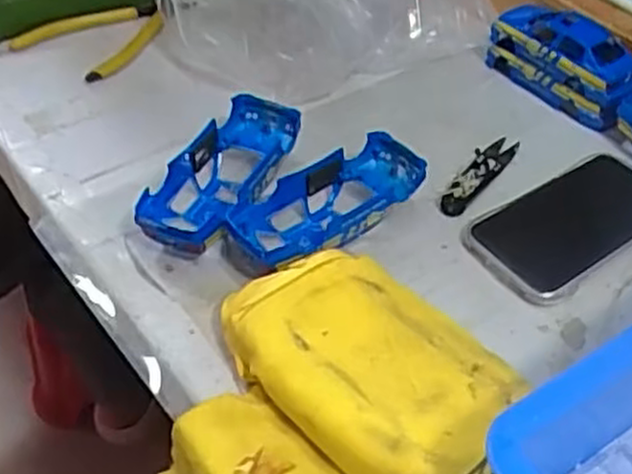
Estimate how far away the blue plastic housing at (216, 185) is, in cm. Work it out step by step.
Endpoints: (289, 107), (156, 242)
True size ≈ 12.5 cm
Size in pixels = √((289 − 156)² + (242 − 107)²) = 190 px
Focal length ≈ 760 px
Depth = focal length × true size / size in pixels = 760 × 12.5 / 190 = 50.0 cm
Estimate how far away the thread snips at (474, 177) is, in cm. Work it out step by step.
Endpoints: (506, 138), (441, 212)
True size ≈ 7.2 cm
Size in pixels = √((506 − 441)² + (212 − 138)²) = 98 px
Depth = focal length × true size / size in pixels = 760 × 7.2 / 98 = 55.8 cm
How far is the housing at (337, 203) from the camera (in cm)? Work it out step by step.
Endpoints: (228, 256), (422, 158)
True size ≈ 14.0 cm
Size in pixels = √((422 − 228)² + (256 − 158)²) = 217 px
Depth = focal length × true size / size in pixels = 760 × 14.0 / 217 = 49.0 cm
